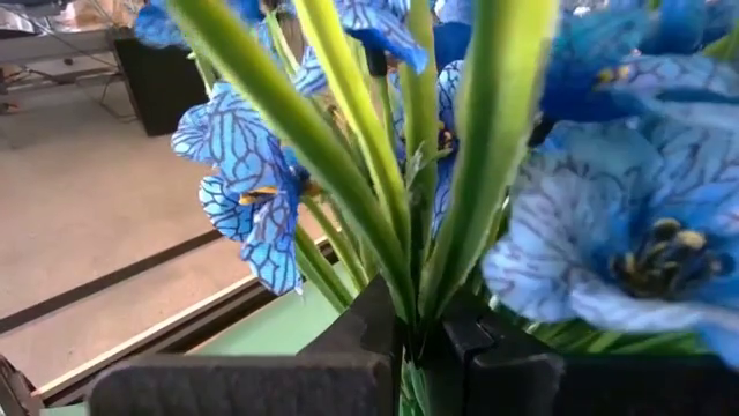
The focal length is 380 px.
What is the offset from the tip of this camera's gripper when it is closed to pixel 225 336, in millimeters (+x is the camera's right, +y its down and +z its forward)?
(-132, 85, 200)

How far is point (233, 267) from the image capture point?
153.0 cm

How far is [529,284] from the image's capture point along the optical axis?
8.0 centimetres

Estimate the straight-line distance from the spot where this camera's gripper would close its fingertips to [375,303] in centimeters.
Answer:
3.4

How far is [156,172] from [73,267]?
685mm

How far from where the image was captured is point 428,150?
0.10 metres

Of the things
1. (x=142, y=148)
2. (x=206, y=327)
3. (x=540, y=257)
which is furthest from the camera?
(x=142, y=148)

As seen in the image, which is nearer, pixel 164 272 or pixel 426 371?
pixel 426 371

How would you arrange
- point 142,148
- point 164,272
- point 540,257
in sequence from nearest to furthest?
point 540,257
point 164,272
point 142,148

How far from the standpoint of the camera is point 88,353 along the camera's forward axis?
1244 mm

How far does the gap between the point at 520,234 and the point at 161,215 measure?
197.7 cm

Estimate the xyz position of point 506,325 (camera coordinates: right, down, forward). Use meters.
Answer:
(0.024, 0.020, 0.067)

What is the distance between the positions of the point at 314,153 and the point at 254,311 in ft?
0.93

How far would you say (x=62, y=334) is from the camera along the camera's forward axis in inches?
51.04

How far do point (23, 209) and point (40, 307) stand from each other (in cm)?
73.1

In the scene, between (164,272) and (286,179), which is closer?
(286,179)

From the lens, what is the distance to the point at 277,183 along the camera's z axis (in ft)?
0.35

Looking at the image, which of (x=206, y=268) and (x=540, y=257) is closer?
(x=540, y=257)

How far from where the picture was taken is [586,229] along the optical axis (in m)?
0.08

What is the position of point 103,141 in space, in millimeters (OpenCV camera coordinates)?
(-1664, -432, 2287)

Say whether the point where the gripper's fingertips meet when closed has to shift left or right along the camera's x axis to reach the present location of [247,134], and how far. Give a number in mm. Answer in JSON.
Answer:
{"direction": "left", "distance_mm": 45}

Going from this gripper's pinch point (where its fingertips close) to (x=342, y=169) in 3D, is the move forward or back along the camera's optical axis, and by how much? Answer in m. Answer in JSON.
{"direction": "back", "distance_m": 0.028}

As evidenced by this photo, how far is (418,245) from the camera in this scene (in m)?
0.10

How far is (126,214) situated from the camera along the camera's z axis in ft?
5.81

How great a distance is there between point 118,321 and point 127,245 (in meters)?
0.40

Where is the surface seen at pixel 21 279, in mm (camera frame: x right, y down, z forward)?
(-1404, 270, 1479)

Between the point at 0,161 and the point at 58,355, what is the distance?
1589mm
